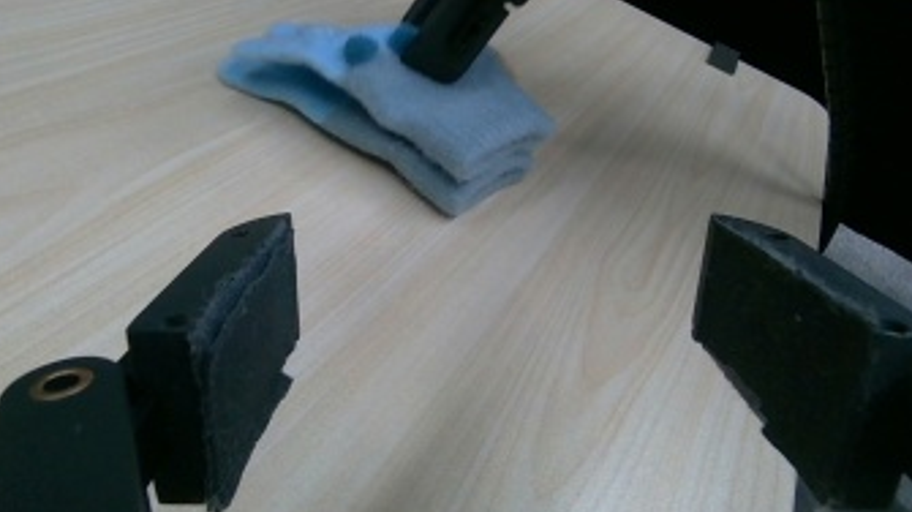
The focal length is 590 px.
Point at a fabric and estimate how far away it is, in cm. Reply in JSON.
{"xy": [456, 134], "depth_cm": 21.5}
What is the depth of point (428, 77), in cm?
22.8
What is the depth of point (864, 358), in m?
0.07
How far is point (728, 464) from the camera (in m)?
0.18
